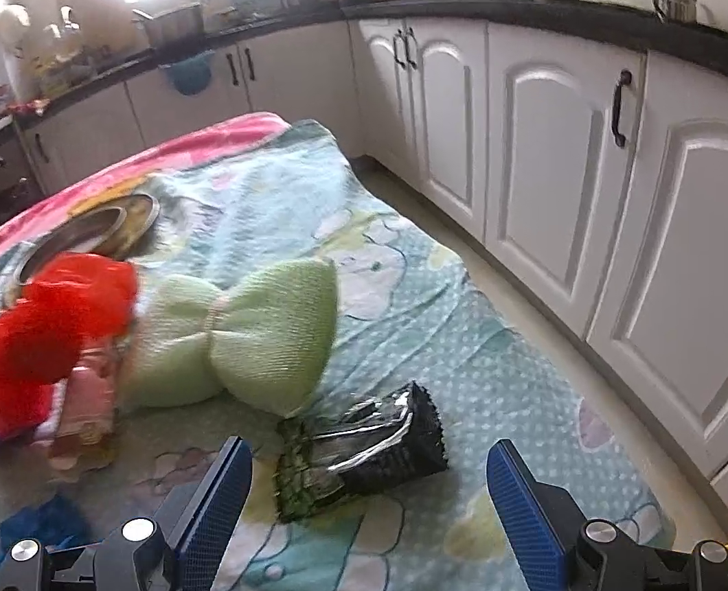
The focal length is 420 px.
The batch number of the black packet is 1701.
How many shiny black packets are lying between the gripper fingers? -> There is one shiny black packet.
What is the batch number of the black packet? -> 1701
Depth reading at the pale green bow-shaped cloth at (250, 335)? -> I'd say 19.0 centimeters.
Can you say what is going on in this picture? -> A gripper reaches over a cloth-covered surface in a kitchen, with a black packet between its fingers and other items nearby.
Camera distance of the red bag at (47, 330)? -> Its depth is about 17.2 centimeters.
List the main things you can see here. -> green bow-shaped item, black packet, red plastic item, patterned cloth, white cabinets, gripper fingers
